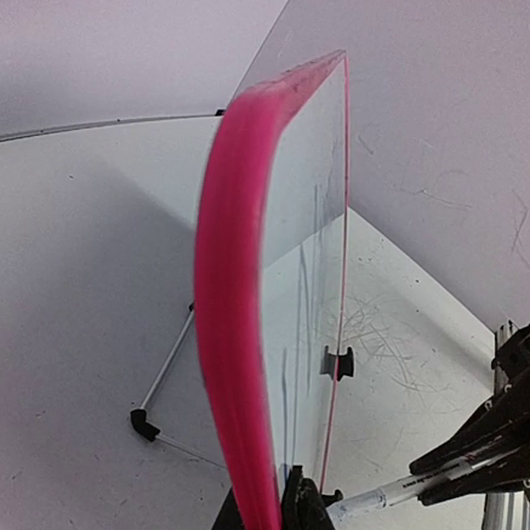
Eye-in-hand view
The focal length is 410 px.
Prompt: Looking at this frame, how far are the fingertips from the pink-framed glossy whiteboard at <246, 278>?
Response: about 74 millimeters

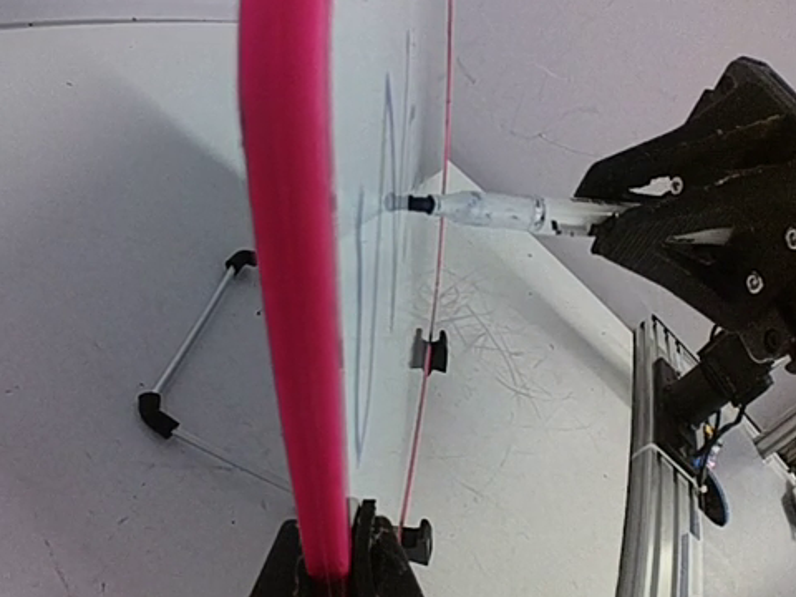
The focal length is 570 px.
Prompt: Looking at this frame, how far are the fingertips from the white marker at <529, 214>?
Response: about 84 millimeters

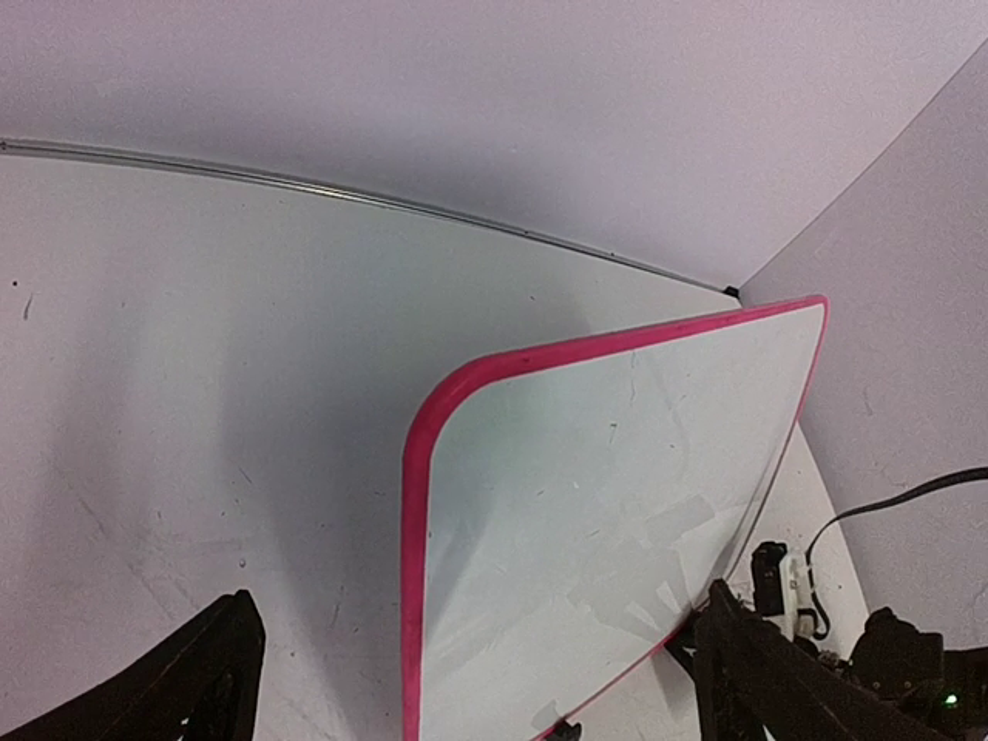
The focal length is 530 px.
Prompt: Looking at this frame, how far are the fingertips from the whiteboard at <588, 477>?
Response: about 101 millimeters

